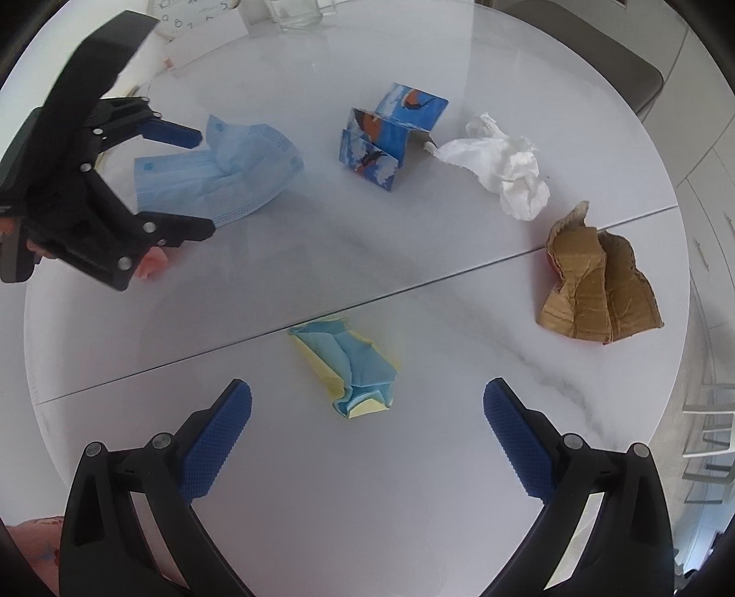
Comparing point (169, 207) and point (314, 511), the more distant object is point (169, 207).
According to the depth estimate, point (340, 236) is 18 cm from the camera.
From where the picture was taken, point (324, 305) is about 17 cm away.
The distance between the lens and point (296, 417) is 15 cm.
